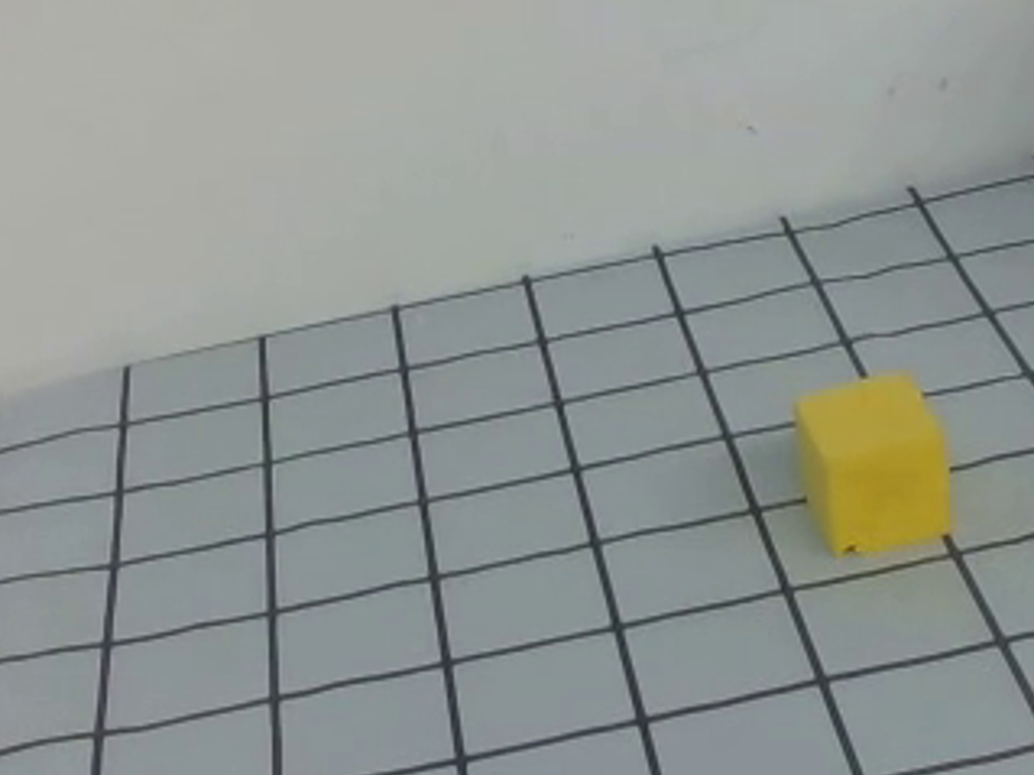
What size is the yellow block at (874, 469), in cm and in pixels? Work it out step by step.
True span ≈ 4.7 cm
Edge pixels: (859, 380), (887, 546)
Span in the image = √((887 - 859)² + (546 - 380)²) = 168 px
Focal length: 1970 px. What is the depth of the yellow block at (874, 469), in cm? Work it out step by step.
Depth = focal length · true span / span in the image = 1970 · 4.7 / 168 = 55.1 cm
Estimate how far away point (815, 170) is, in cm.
70.9
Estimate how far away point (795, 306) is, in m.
0.665
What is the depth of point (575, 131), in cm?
67.9
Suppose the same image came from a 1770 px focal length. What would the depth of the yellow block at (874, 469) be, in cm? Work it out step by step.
Depth = focal length · true span / span in the image = 1770 · 4.7 / 168 = 49.5 cm
